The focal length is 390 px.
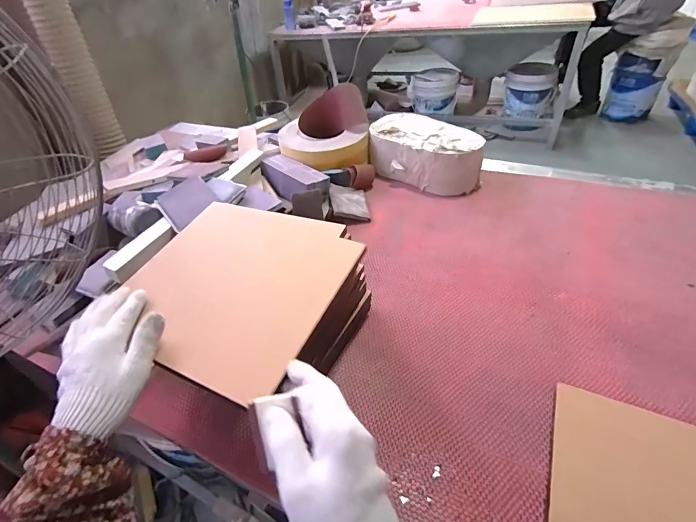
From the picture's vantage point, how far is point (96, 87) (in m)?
1.22

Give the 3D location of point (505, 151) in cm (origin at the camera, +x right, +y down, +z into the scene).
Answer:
(90.7, -65.1, 231.1)

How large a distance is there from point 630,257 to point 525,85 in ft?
5.96

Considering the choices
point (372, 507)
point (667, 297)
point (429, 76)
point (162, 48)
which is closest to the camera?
point (372, 507)

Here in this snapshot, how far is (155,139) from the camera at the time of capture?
121.7 cm

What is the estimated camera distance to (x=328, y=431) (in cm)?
29.4

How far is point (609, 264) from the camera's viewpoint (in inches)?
30.25

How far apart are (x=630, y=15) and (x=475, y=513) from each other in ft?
8.00

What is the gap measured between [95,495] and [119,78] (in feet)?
6.59

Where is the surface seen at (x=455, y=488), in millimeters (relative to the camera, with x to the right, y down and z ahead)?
(129, 278, 511)

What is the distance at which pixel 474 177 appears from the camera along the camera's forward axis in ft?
3.05

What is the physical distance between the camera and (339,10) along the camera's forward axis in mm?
2337

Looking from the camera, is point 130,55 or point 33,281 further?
point 130,55

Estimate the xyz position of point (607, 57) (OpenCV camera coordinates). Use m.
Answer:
(1.390, -1.114, 2.161)

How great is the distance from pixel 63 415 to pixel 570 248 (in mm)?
849

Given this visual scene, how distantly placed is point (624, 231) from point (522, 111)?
172.2 cm

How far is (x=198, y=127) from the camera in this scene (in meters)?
1.42

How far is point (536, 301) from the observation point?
71.1 centimetres

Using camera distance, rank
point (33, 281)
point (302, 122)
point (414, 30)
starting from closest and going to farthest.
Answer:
point (33, 281) → point (302, 122) → point (414, 30)

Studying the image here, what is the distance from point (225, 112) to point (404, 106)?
1139 mm

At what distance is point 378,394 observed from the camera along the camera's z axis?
1.986ft

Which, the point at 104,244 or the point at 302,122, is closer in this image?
the point at 104,244

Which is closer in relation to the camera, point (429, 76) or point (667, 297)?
point (667, 297)
